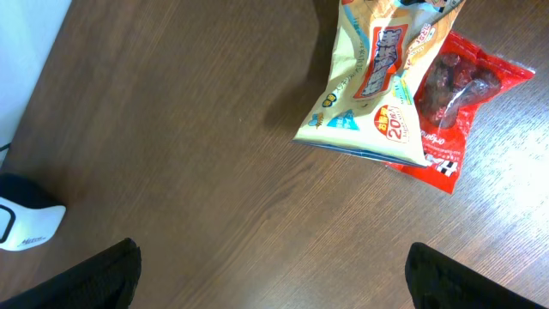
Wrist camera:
Q1. How should I move, left or right, to get my gripper in line with the red foil snack bag at column 469, row 75? Tell me briefly.
A1. Hmm, right.

Q2. How far must you still advance to be level with the cream-and-yellow printed snack bag at column 361, row 123? Tell me briefly.
A2. Approx. 18.9 cm.

Q3. how much left or right till im lined up with the cream-and-yellow printed snack bag at column 361, row 123
Tell me briefly.
A3. Looks like 8.6 cm to the right.

Q4. Using the camera on the wrist, should the hand be nudged up or down to point right at the red foil snack bag at column 469, row 75? Tell me briefly.
A4. Looks like up.

Q5. Along the gripper's pointing direction, how far is the fingertip plane from the red foil snack bag at column 469, row 75? Tell me briefly.
A5. Looks like 21.9 cm.

